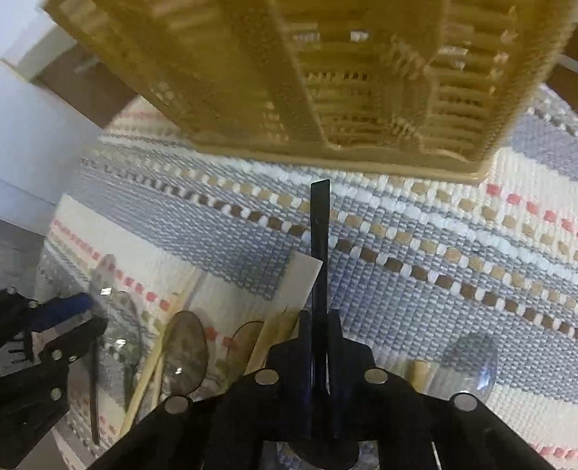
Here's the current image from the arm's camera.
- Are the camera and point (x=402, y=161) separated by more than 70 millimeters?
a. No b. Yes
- b
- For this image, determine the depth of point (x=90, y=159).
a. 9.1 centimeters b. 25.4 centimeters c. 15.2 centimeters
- b
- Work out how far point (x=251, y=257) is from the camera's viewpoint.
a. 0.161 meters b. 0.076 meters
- a
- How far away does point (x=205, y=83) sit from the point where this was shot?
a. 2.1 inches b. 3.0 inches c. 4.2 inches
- c
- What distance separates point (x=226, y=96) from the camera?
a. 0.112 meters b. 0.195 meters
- a
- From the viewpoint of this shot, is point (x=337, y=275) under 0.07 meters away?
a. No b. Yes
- a
